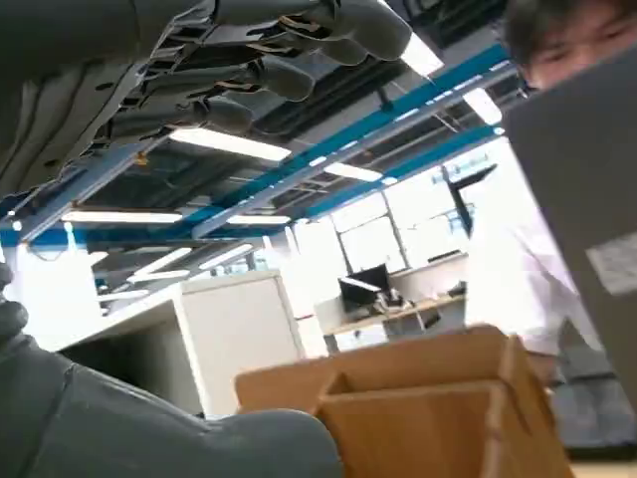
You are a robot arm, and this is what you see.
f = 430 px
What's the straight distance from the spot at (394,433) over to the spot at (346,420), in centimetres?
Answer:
approx. 2.3 cm
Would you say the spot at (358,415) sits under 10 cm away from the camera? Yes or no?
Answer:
no
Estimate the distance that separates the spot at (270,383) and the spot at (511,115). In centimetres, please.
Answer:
approx. 21.5 cm
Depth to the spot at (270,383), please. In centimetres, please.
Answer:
approx. 27.0 cm
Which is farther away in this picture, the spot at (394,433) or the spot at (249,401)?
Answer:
the spot at (249,401)
